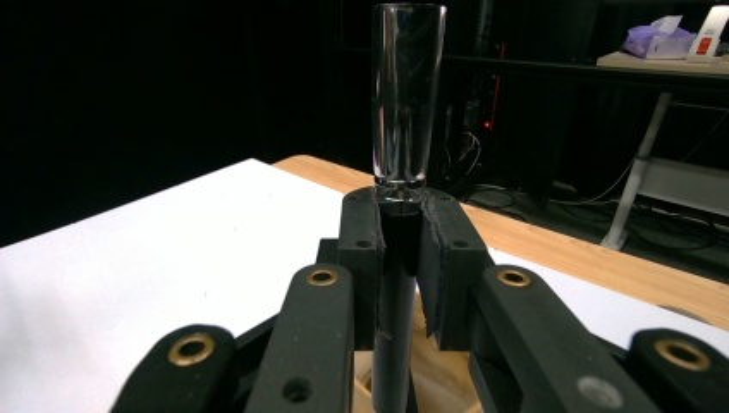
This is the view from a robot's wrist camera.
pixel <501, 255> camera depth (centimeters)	34.9
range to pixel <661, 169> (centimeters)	128.4
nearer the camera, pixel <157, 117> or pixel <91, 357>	pixel <91, 357>
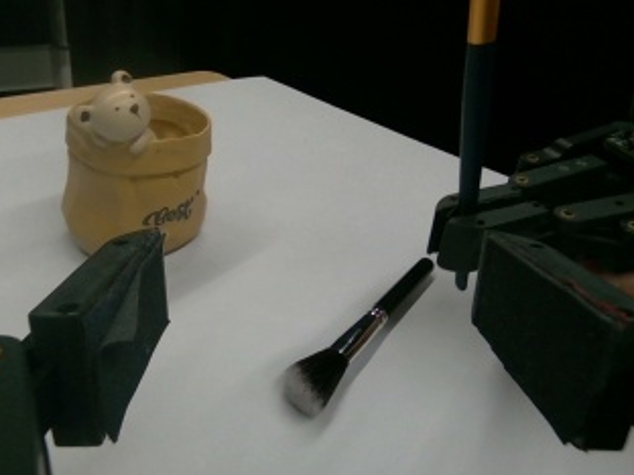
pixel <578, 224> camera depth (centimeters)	17.1
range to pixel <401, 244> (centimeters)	33.5
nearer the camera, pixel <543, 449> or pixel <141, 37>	pixel <543, 449>
